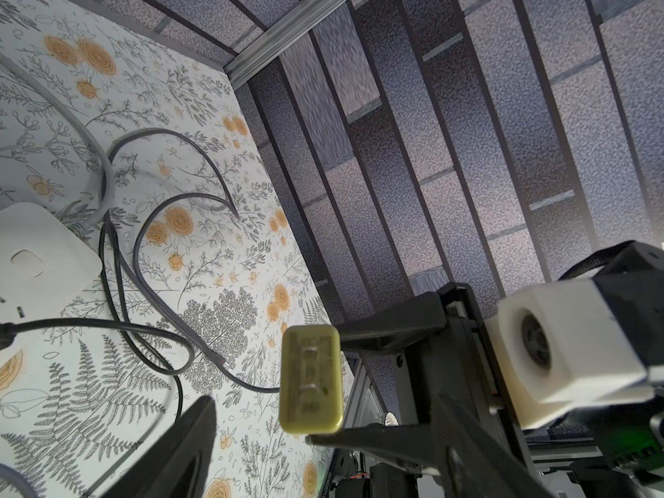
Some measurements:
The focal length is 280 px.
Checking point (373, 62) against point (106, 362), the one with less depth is point (106, 362).
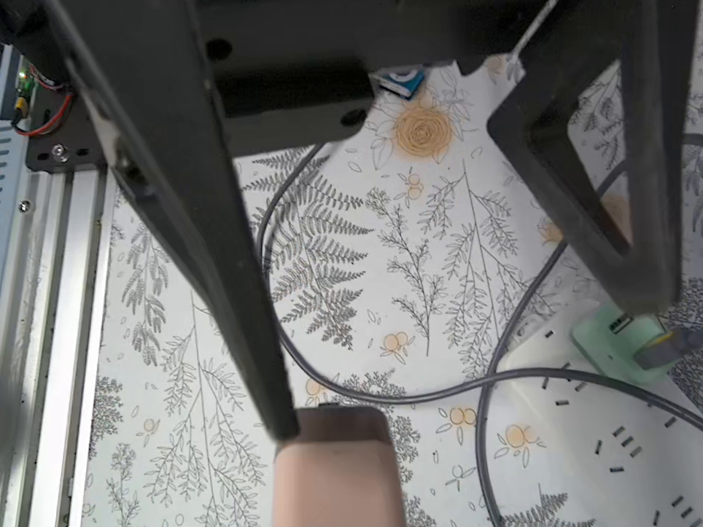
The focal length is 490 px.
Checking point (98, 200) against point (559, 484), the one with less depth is point (559, 484).
